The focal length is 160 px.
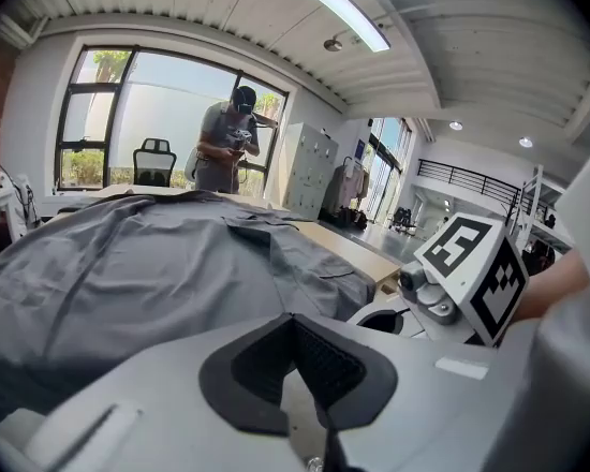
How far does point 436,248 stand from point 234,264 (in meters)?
0.284

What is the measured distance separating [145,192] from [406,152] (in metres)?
8.110

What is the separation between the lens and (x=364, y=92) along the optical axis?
223.2 centimetres

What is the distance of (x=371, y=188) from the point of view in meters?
5.069

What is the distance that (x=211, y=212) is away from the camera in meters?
0.515

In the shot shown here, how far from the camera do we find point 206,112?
992 mm

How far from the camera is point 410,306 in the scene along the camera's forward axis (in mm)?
127

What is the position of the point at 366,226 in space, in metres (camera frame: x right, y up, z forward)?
(2.030, 0.260, 4.411)

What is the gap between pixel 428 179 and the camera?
5720 mm

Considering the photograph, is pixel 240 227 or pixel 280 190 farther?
pixel 280 190

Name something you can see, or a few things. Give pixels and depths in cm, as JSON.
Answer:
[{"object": "shirt", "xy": [141, 275], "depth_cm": 16.9}, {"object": "person", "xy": [227, 141], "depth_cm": 117.6}]

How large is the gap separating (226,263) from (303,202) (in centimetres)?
251.8

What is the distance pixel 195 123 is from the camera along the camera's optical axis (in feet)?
6.274

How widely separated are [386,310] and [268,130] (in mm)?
3203

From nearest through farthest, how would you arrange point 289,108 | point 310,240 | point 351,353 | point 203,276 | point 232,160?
point 351,353, point 203,276, point 310,240, point 232,160, point 289,108

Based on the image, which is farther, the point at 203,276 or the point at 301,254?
the point at 301,254

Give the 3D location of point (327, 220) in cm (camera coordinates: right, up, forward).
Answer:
(72.8, 34.7, 356.0)

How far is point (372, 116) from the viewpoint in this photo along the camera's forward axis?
8.317 ft
